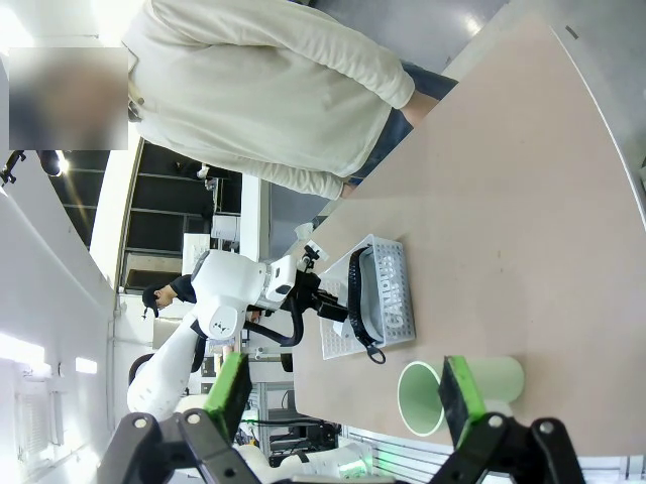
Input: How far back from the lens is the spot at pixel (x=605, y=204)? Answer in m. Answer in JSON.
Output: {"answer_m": 0.32}
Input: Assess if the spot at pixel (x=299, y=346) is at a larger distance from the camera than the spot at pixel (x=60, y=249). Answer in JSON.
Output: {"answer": false}
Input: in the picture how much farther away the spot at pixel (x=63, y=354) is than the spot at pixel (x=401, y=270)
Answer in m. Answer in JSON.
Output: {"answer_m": 2.22}
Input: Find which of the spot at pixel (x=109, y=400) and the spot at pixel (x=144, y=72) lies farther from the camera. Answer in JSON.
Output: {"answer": "spot at pixel (x=109, y=400)"}
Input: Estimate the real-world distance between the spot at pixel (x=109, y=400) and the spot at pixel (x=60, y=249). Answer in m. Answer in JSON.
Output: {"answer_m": 2.72}
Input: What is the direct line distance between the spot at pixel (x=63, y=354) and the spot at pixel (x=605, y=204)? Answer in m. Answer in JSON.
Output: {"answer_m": 4.04}
